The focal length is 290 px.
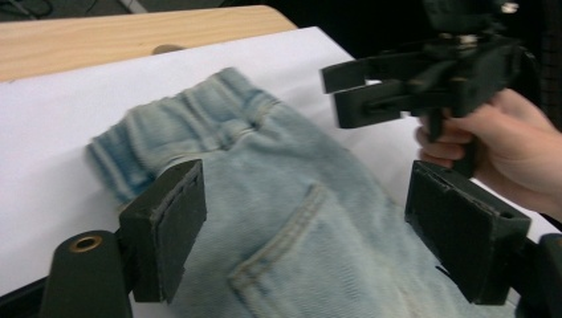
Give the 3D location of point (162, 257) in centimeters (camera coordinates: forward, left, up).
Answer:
(6.6, 2.7, -2.3)

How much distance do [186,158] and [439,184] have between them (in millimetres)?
119

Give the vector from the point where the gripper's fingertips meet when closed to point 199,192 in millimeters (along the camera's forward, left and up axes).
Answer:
(-22, 36, -4)

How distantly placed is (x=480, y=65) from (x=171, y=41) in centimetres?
31.0

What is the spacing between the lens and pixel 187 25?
36.9 centimetres

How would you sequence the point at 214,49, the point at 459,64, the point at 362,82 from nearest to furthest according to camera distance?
the point at 459,64 < the point at 362,82 < the point at 214,49

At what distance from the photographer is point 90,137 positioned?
20.2 cm

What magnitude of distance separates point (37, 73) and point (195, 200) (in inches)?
9.93

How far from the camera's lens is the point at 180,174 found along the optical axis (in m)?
0.082

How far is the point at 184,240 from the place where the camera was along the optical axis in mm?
80

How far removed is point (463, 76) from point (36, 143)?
0.872 feet

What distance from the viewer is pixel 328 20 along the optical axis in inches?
40.50

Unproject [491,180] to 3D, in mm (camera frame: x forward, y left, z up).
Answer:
(230, -171, -18)

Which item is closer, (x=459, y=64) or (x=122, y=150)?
(x=122, y=150)

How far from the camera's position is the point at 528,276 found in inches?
2.42

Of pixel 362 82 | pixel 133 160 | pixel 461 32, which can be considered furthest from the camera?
pixel 362 82

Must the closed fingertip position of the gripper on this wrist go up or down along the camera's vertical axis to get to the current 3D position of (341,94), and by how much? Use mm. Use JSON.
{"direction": "up", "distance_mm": 44}

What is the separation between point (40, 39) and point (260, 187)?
0.264 meters

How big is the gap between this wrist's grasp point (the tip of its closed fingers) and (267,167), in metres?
0.067

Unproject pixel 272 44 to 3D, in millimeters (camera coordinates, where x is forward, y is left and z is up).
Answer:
(378, 10, 150)

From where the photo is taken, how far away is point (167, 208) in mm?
69

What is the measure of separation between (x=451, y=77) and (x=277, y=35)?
0.941ft

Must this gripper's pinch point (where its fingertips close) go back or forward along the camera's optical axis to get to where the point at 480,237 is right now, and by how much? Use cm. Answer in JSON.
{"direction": "back", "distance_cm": 4.5}

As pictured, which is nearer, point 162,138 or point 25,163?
point 162,138

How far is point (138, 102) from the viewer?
236 millimetres

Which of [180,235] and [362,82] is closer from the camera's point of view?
[180,235]

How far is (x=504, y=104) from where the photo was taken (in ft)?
0.693
